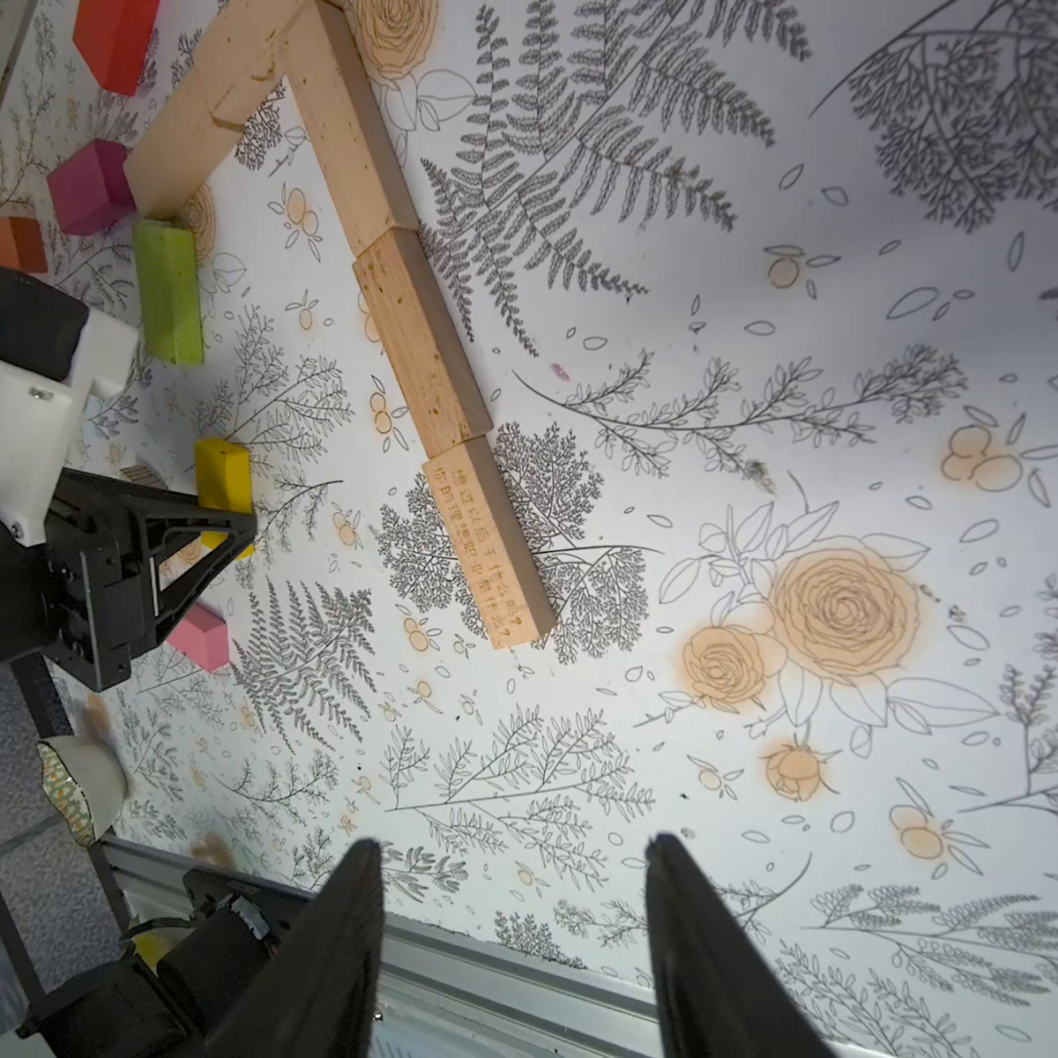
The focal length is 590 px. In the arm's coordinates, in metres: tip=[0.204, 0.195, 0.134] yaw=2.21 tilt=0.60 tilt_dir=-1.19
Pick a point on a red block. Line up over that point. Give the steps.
Red block: pixel (120, 63)
Spot straight below the gripper: (724, 593)
Gap right in the image: about -0.293 m
Gap up in the image: about 0.186 m
Image right, in the arm's axes = (cos(yaw), sin(yaw)) = (cos(2.21), sin(2.21)) = (-0.597, 0.803)
Image up, in the arm's axes = (-sin(yaw), cos(yaw)) = (-0.803, -0.597)
Move = gap right * image right + gap up * image up = -0.293 * (-0.597, 0.803) + 0.186 * (-0.803, -0.597) = (0.026, -0.346) m
Goal = tip + move = (0.204, 0.195) + (0.026, -0.346) = (0.230, -0.151) m
Length of the move = sqrt(0.026^2 + (-0.346)^2) = 0.347 m
Lined up already (within 0.02 m)? 0.347 >= 0.02, so no
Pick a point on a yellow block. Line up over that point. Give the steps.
Yellow block: pixel (219, 457)
Spot straight below the gripper: (724, 593)
Gap right in the image: about -0.254 m
Gap up in the image: about 0.016 m
Image right, in the arm's axes = (cos(yaw), sin(yaw)) = (cos(2.21), sin(2.21)) = (-0.597, 0.803)
Image up, in the arm's axes = (-sin(yaw), cos(yaw)) = (-0.803, -0.597)
Move = gap right * image right + gap up * image up = -0.254 * (-0.597, 0.803) + 0.016 * (-0.803, -0.597) = (0.139, -0.214) m
Goal = tip + move = (0.204, 0.195) + (0.139, -0.214) = (0.343, -0.019) m
Length of the move = sqrt(0.139^2 + (-0.214)^2) = 0.255 m
Lined up already (within 0.02 m)? 0.255 >= 0.02, so no
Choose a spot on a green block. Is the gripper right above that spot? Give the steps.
Green block: pixel (173, 336)
Spot straight below the gripper: (724, 593)
Gap right in the image: about -0.277 m
Gap up in the image: about 0.072 m
Image right, in the arm's axes = (cos(yaw), sin(yaw)) = (cos(2.21), sin(2.21)) = (-0.597, 0.803)
Image up, in the arm's axes = (-sin(yaw), cos(yaw)) = (-0.803, -0.597)
Move = gap right * image right + gap up * image up = -0.277 * (-0.597, 0.803) + 0.072 * (-0.803, -0.597) = (0.108, -0.265) m
Goal = tip + move = (0.204, 0.195) + (0.108, -0.265) = (0.312, -0.070) m
Length of the move = sqrt(0.108^2 + (-0.265)^2) = 0.286 m
Lined up (within 0.02 m)? 0.286 >= 0.02, so no
